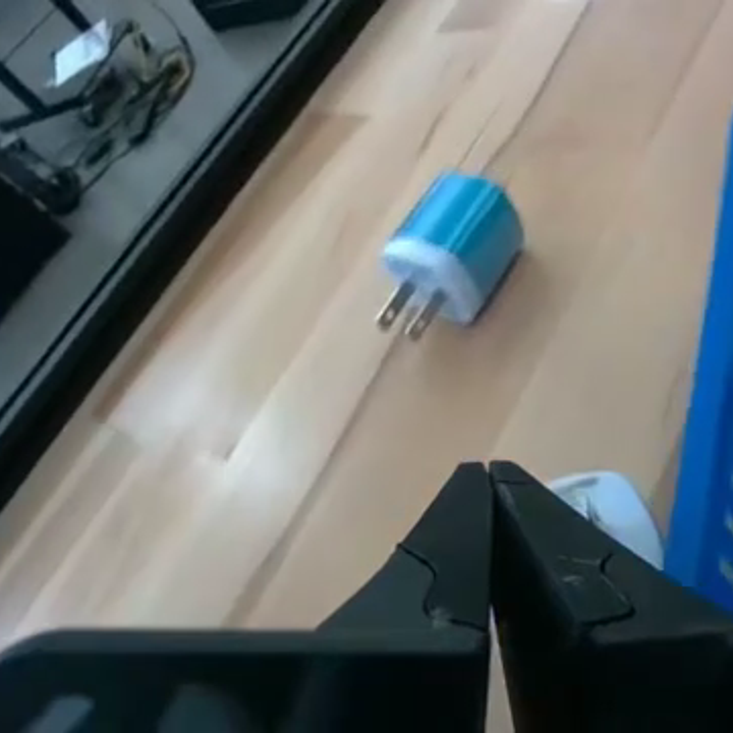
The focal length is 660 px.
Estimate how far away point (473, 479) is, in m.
0.098
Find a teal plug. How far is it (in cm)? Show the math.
Pixel: (453, 243)
Opposite edges: (397, 227), (494, 292)
Size in the image = √((494 - 397)² + (292 - 227)²) = 117 px
Actual size ≈ 3.5 cm
Distance from the camera = focal length × actual size / size in the image = 660 × 3.5 / 117 = 19.7 cm
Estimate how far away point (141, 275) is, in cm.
28.6
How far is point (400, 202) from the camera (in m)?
0.252
